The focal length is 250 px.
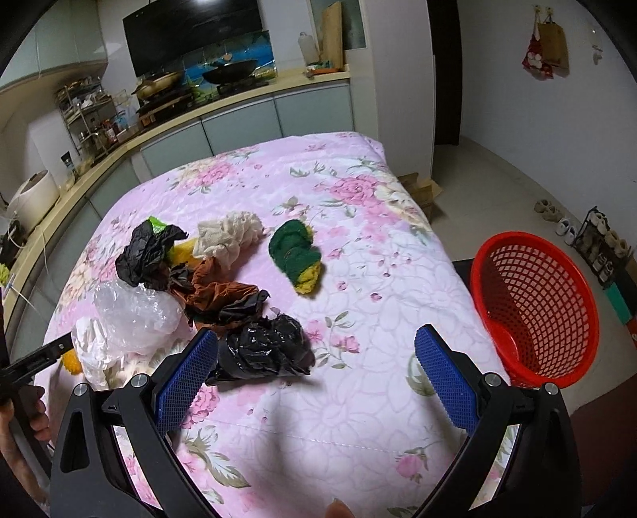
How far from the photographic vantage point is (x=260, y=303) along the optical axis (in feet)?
0.57

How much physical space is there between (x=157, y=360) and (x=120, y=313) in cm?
6.2

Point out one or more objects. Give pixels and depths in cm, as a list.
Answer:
- black bag (267, 351): 14.6 cm

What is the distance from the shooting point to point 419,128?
3.128ft

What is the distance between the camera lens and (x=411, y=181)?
1130 mm

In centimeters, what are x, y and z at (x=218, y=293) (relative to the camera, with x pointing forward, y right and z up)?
(18.1, -7.7, -2.5)

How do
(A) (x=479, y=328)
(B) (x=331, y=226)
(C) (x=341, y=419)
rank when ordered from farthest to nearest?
1. (B) (x=331, y=226)
2. (A) (x=479, y=328)
3. (C) (x=341, y=419)

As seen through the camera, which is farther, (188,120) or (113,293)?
(188,120)

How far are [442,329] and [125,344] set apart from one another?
271 mm

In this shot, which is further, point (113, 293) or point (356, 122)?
point (356, 122)

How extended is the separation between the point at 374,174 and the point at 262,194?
171mm

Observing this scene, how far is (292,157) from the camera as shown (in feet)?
1.39

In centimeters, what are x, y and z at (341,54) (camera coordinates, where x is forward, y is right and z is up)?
(86.8, 12.0, 100.2)

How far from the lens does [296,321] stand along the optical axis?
0.18 metres

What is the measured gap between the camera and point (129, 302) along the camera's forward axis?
163 mm

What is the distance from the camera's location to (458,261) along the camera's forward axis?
0.44m

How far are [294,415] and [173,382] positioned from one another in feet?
0.36

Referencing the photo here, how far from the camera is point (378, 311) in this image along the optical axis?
193 millimetres
